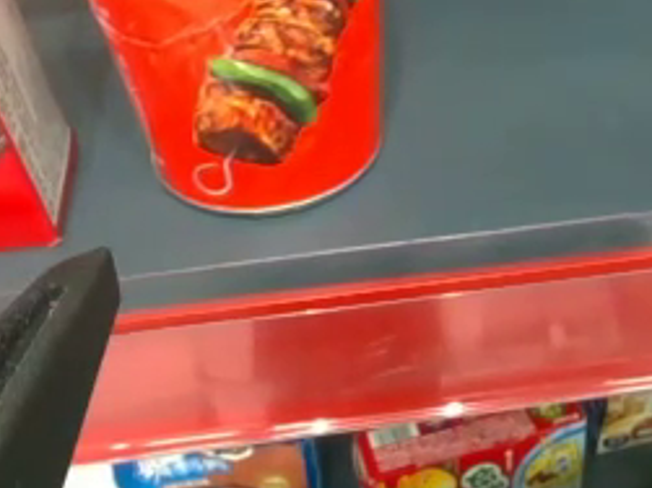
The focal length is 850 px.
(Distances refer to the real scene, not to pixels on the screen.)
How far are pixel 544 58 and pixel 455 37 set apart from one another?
2.9 centimetres

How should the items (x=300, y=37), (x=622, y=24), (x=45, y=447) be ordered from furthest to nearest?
(x=622, y=24)
(x=300, y=37)
(x=45, y=447)

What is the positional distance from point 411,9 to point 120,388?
15.7 cm

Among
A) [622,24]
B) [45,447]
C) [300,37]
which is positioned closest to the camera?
[45,447]

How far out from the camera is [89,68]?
0.916 ft

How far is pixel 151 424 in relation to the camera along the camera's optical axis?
0.215 meters

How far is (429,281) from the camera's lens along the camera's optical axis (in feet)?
0.669

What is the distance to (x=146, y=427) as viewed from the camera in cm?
21.5

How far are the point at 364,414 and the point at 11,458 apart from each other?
0.132 m

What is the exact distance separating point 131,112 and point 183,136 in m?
0.054

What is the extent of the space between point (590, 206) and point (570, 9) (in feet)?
0.310

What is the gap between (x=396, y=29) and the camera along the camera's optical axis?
10.96 inches

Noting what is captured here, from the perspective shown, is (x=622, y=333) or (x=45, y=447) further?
(x=622, y=333)

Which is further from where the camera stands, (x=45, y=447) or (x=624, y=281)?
(x=624, y=281)

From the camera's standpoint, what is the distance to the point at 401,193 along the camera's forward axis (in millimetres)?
223

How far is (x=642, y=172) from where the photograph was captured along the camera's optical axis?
0.722ft

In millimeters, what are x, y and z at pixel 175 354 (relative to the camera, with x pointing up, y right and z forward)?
(-27, -37, 209)

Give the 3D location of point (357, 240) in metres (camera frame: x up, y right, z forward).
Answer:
(0.001, 0.008, 0.211)

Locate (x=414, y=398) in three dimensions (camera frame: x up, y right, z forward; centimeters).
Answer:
(-4.0, 2.3, 21.3)

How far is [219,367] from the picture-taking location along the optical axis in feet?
0.689

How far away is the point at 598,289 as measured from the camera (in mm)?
204

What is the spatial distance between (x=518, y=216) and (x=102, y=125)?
126mm

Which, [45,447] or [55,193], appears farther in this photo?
[55,193]
